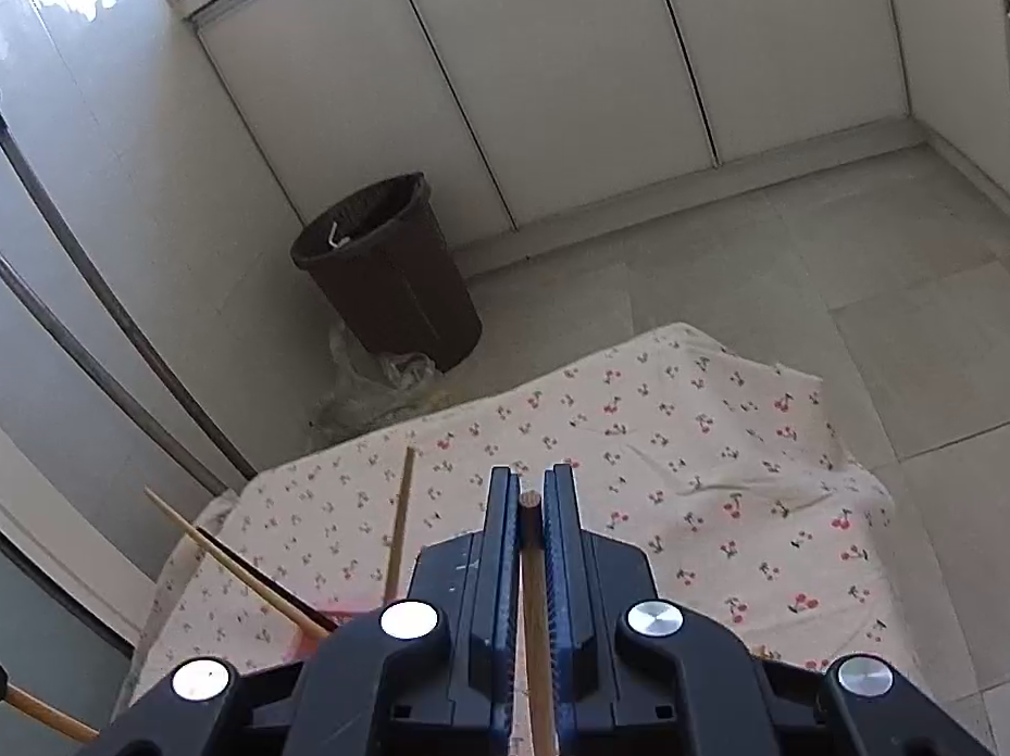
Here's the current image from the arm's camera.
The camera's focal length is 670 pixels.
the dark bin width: 21.3 cm
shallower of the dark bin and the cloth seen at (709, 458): The cloth
